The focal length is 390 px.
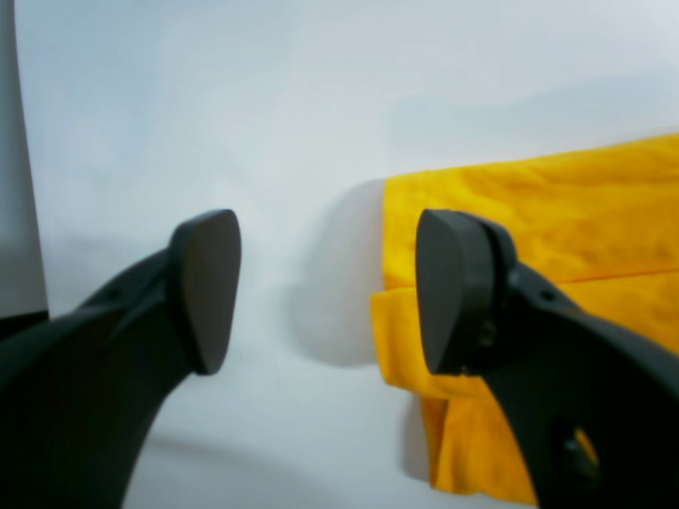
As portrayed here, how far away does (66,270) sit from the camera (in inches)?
11.17

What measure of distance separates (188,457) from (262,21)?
282 mm

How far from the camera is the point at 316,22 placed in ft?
0.70

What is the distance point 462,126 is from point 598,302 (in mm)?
102

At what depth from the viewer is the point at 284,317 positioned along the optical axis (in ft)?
0.75

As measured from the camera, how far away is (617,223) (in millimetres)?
164

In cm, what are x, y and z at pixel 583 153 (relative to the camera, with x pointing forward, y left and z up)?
(17.2, -10.9, 4.5)

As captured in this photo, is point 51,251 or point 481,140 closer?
point 481,140

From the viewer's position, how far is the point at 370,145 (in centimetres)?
20.8

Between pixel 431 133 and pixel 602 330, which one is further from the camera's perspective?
pixel 431 133

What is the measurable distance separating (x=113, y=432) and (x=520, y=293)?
8.1cm

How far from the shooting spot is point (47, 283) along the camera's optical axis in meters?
0.29

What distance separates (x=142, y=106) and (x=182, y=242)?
22.2 cm

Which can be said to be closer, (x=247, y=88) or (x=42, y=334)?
(x=42, y=334)

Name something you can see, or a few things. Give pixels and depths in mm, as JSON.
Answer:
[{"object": "t-shirt", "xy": [621, 211], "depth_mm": 164}]

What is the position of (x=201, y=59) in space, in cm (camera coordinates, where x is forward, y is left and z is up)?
(24.0, 8.6, 12.1)

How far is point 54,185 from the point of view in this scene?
284mm

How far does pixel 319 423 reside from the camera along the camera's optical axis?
0.22 m
